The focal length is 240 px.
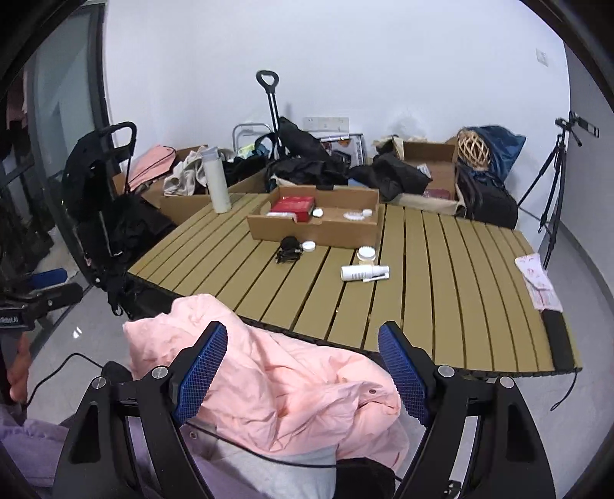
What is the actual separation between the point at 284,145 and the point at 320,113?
0.980 ft

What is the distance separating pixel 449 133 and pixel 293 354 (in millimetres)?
1202

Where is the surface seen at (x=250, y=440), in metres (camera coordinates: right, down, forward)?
(-0.055, 0.189, 0.190)

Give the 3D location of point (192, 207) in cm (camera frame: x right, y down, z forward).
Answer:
(-49.2, -23.6, 95.7)

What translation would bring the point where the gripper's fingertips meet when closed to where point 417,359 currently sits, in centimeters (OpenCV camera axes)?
(4.4, 0.2, -5.0)

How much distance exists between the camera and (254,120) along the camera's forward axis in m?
1.222

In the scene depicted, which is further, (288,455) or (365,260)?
(365,260)

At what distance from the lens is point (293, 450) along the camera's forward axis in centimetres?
19.7

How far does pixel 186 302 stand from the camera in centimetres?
32.7

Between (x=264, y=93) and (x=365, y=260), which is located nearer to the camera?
(x=365, y=260)

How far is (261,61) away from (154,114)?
3.486ft

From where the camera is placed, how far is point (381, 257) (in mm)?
510

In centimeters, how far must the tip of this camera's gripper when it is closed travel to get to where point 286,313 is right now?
28.2

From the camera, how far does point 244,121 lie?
124.6 cm

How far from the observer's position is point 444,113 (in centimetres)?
83.4

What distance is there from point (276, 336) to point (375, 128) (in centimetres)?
112.5

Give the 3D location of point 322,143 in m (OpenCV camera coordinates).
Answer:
(0.103, -0.597, 1.100)

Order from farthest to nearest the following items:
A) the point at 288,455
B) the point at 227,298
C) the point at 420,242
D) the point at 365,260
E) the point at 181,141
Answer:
1. the point at 181,141
2. the point at 420,242
3. the point at 365,260
4. the point at 227,298
5. the point at 288,455

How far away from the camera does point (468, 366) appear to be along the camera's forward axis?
0.276 metres

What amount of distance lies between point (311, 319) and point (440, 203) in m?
0.610

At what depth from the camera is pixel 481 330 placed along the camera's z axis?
0.320 m

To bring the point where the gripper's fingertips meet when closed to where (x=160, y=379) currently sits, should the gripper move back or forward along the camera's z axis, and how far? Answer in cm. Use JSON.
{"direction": "back", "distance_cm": 6.2}

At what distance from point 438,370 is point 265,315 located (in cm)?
35.6

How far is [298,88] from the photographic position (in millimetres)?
1037

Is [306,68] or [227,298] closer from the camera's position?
[227,298]

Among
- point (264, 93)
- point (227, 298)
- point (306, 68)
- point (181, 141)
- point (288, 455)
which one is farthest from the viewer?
point (181, 141)

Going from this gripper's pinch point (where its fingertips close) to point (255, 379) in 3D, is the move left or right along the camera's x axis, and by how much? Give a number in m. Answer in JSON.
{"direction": "left", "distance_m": 0.049}
